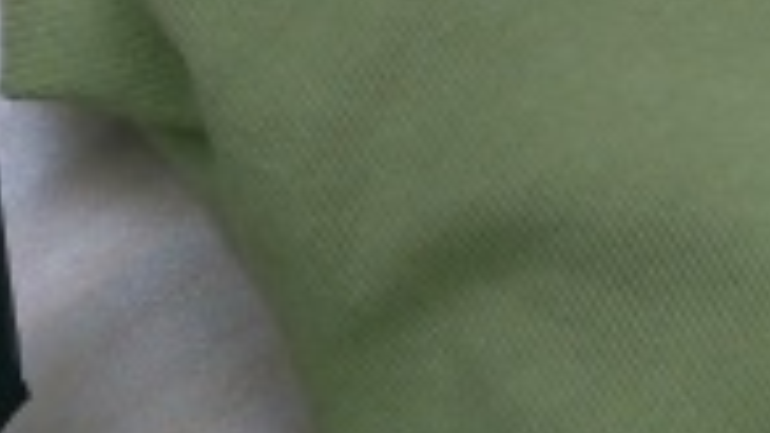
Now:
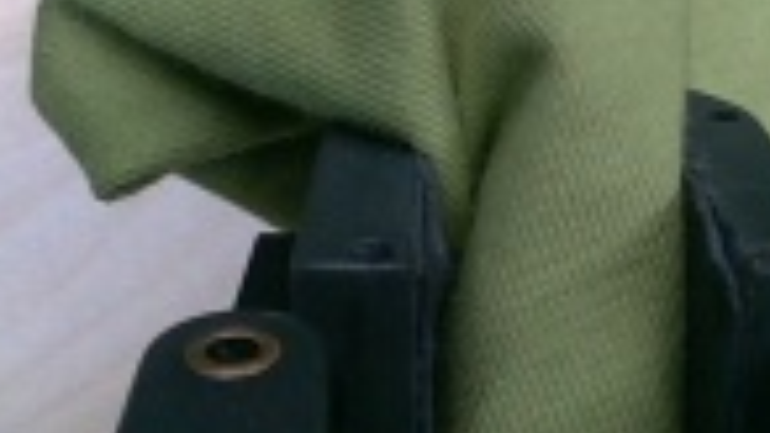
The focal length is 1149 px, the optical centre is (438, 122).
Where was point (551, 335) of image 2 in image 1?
moved
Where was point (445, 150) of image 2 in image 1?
moved
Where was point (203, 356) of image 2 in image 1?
on the gripper
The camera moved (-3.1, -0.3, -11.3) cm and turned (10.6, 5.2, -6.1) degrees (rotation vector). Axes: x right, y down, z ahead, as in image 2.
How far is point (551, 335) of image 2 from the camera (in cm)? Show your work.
Same point in image 1: it moved, so can't triangulate
Depth by eye ≈ 8.0 cm
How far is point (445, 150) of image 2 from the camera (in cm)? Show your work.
Same point in image 1: it moved, so can't triangulate
Depth by eye ≈ 9.1 cm
